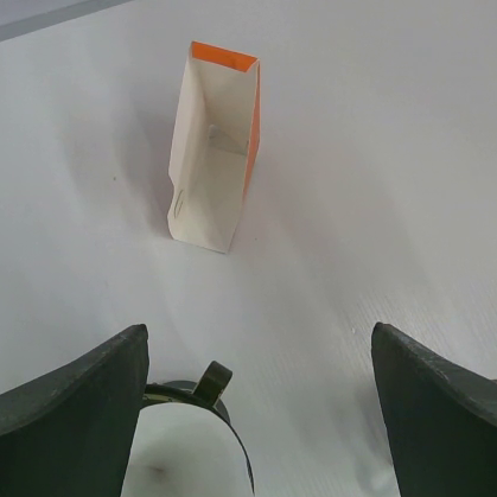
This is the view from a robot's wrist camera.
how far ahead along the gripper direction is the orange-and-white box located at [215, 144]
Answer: 32 centimeters.
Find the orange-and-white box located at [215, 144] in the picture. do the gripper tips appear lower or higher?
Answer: Lower.
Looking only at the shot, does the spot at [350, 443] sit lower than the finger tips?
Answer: Yes.
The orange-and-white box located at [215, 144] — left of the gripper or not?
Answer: Yes.
